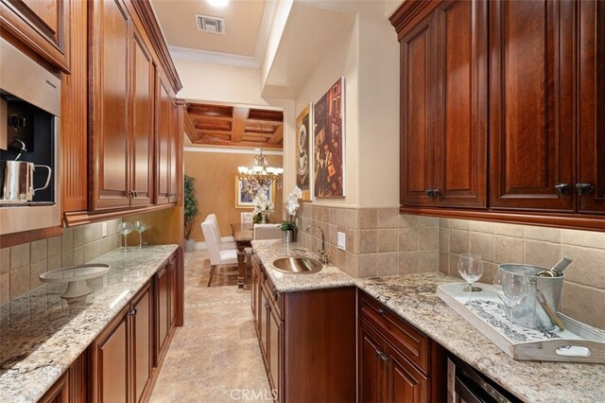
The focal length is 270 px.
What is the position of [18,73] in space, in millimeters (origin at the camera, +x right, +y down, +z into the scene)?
(-828, -373, 778)

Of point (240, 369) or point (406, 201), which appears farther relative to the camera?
point (240, 369)

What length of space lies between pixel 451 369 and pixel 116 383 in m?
1.53

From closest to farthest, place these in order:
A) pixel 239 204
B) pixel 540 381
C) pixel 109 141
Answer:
pixel 540 381
pixel 109 141
pixel 239 204

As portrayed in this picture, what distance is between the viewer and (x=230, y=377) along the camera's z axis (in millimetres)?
2213

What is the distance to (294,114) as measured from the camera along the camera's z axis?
3.46m

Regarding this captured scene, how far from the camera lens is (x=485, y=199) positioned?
1.19 m

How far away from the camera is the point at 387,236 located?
5.82ft

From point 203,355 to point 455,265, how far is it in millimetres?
2318

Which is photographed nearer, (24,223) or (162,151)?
(24,223)

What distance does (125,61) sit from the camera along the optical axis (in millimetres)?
1522

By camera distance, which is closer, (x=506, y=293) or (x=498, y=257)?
(x=506, y=293)

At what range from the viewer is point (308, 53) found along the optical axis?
7.57 feet

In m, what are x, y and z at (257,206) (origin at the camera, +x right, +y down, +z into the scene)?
(-0.69, 0.08, 4.12)

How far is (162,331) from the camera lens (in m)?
2.31

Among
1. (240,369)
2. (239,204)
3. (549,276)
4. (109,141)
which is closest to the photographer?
(549,276)

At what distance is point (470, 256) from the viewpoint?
1.32 m

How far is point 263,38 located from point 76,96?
2233 mm

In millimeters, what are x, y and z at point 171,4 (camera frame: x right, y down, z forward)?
(-1180, -1776, 2406)

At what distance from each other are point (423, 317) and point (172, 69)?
2.90 meters

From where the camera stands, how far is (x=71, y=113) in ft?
3.45

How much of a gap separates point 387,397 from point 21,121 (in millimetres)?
1931

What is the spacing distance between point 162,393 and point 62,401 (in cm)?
139
